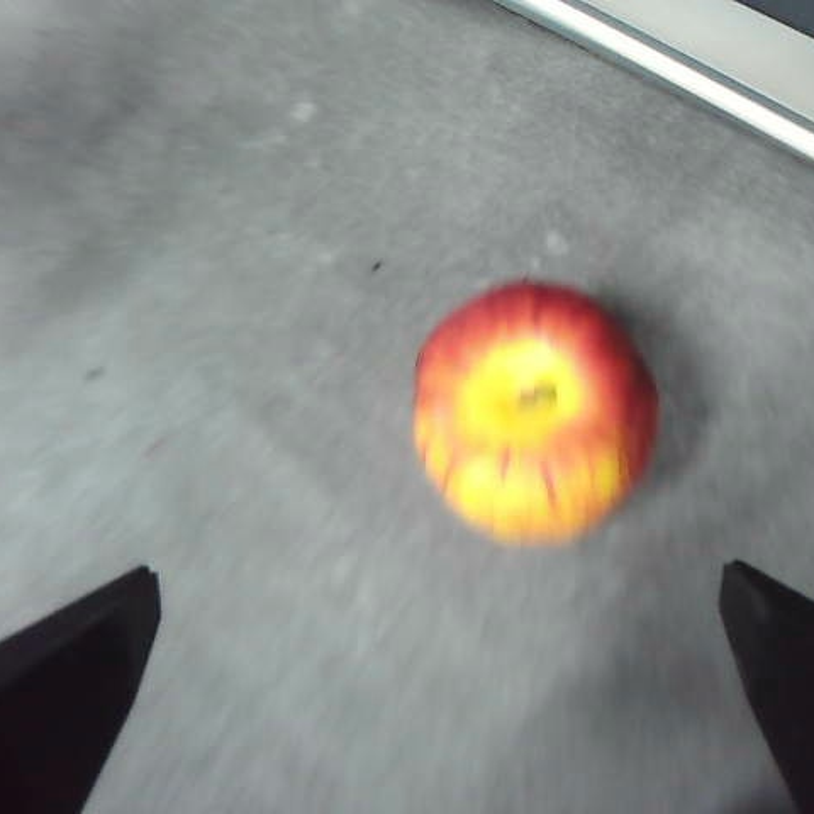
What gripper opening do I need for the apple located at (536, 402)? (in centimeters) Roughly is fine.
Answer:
About 7 cm across.
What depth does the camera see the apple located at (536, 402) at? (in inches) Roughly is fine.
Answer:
The camera is 8 in from the apple located at (536, 402).
